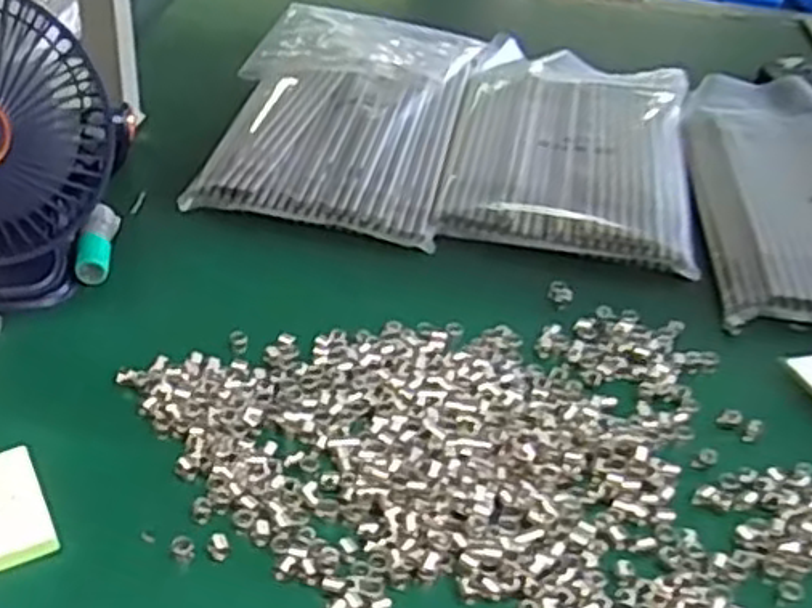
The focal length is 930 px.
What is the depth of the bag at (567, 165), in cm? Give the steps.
Edges: (435, 206), (691, 206)
Real span ≈ 21.1 cm
Span in the image = 691 − 435 = 256 px
Depth = focal length × real span / span in the image = 930 × 21.1 / 256 = 76.7 cm
